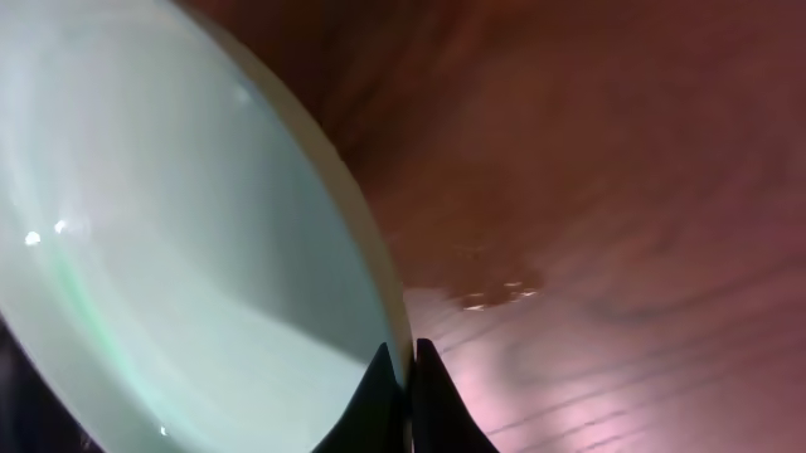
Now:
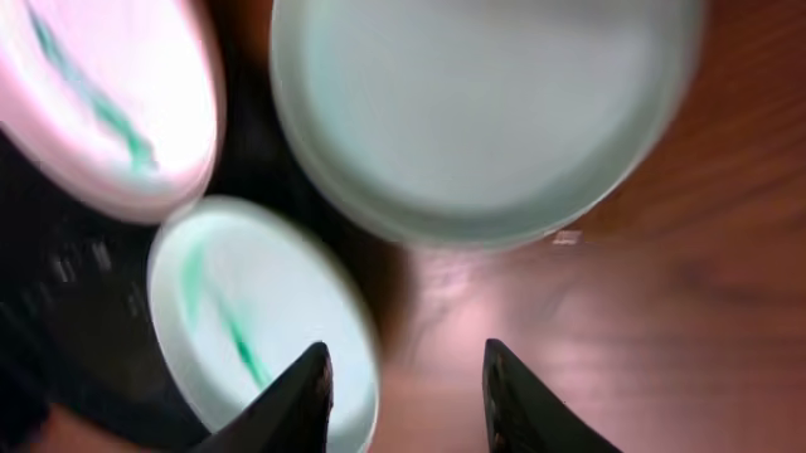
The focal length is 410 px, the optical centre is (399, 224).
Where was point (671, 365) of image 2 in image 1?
[620, 390]
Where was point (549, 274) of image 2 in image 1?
[499, 342]
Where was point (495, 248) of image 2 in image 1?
[452, 333]
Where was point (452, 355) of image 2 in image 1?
hidden
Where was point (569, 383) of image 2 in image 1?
[551, 431]
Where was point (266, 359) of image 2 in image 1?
out of view
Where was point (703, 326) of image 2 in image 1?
[626, 350]
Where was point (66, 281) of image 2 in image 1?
out of view
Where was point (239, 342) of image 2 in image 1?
out of view
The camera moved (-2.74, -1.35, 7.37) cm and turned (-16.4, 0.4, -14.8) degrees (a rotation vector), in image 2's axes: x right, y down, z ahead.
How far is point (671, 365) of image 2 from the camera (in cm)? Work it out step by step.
In image 1: (620, 390)
Lens distortion: small
Without the rotation = (620, 390) rotated by (16.4, -0.4, 14.8) degrees = (567, 310)
Disparity in x = 567 − 671 = -104 px
Pixels from centre = 567 − 399 = 168 px
Depth = (focal length × move right − pixels from centre × move ahead) / disparity = (410 × (-2.74) − 168 × 7.37) / (-104) = (-1123.4 − 1238.16) / (-104) = -2361.56 / (-104) = 22.7 cm
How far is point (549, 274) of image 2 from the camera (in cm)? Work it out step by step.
In image 1: (499, 342)
Lens distortion: small
Without the rotation = (499, 342) rotated by (16.4, -0.4, 14.8) degrees = (474, 243)
Disparity in x = 474 − 549 = -75 px
Pixels from centre = 474 − 399 = 75 px
Depth = (focal length × move right − pixels from centre × move ahead) / disparity = (410 × (-2.74) − 75 × 7.37) / (-75) = (-1123.4 − 552.75) / (-75) = -1676.15 / (-75) = 22.3 cm
